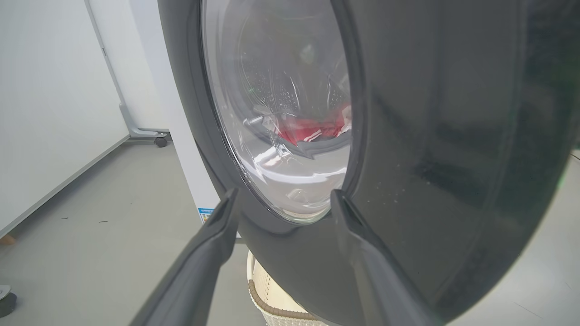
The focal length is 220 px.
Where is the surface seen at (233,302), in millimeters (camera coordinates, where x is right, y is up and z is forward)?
(-125, -286, 480)

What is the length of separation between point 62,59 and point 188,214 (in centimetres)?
71.0

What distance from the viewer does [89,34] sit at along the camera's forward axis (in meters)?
0.802

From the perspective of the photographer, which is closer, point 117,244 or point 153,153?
point 117,244

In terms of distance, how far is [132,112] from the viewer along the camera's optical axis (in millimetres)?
1027

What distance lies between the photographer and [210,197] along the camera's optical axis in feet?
1.662

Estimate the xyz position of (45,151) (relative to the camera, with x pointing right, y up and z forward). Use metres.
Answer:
(-0.810, 0.071, 0.689)

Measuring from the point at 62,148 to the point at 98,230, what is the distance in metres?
0.392

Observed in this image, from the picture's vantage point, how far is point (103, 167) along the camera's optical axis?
0.856 metres

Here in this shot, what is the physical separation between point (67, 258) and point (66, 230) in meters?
0.113

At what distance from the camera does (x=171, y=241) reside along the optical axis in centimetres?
59.8

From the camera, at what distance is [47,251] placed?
1.780 feet

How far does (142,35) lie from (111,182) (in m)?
0.662

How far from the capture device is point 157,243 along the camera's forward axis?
0.587m

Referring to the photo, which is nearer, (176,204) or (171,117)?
(171,117)

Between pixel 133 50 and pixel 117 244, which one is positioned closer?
pixel 117 244

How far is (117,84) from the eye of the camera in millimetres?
951

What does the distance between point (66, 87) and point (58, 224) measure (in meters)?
0.486

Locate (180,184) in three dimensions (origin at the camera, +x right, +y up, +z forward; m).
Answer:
(-0.392, -0.045, 0.787)

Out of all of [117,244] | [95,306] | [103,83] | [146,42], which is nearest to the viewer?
[146,42]

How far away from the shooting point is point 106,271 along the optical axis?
51.6 centimetres

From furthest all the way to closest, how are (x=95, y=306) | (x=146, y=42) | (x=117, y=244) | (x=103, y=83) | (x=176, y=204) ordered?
(x=103, y=83) > (x=176, y=204) > (x=117, y=244) > (x=95, y=306) > (x=146, y=42)

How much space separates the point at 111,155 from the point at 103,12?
1.819 feet
